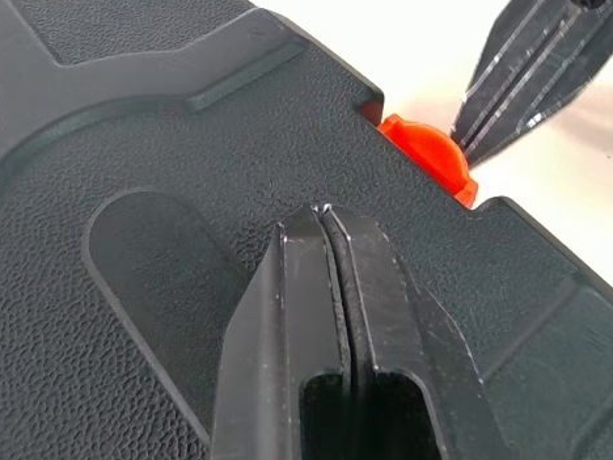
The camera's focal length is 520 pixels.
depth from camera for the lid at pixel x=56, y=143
0.112 metres
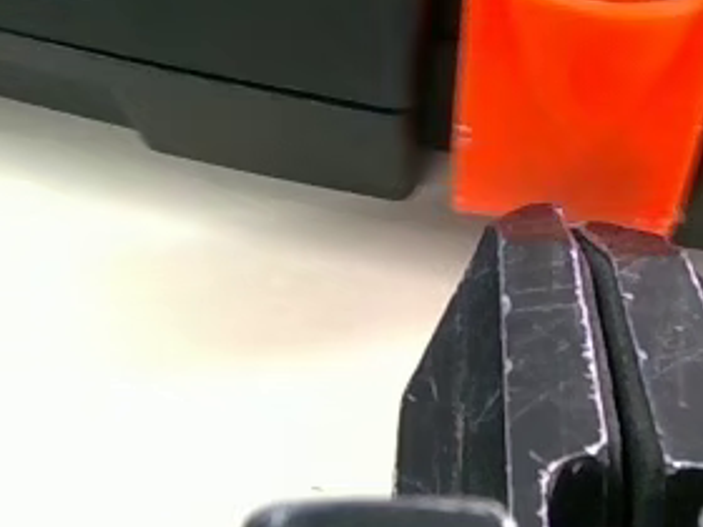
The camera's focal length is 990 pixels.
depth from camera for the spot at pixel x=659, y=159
0.108 metres
